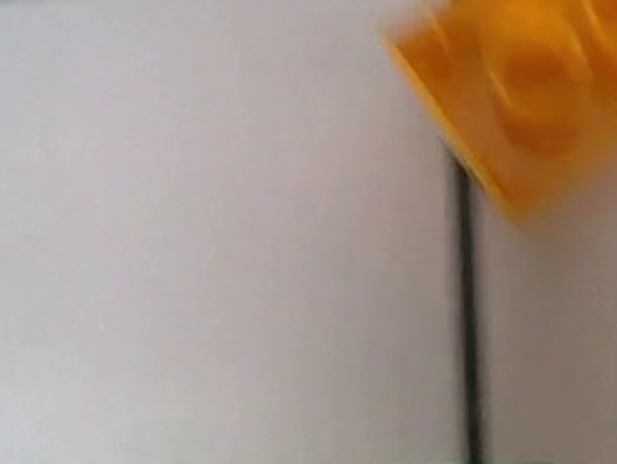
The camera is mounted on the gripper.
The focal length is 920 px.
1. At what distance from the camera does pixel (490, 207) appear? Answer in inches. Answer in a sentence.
Pixel (490, 207) sits about 6 inches away.
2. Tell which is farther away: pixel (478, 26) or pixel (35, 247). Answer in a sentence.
Pixel (35, 247) lies farther out.
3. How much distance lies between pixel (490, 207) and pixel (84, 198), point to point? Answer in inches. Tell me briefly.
Close to 3 inches.
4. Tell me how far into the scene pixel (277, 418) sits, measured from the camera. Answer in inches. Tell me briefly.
Approximately 6 inches.
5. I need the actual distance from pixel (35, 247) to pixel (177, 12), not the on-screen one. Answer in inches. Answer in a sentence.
My estimate is 2 inches.
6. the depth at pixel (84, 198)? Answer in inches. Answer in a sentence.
I'd estimate 6 inches.
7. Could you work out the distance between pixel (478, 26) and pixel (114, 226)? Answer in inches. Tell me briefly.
Approximately 3 inches.
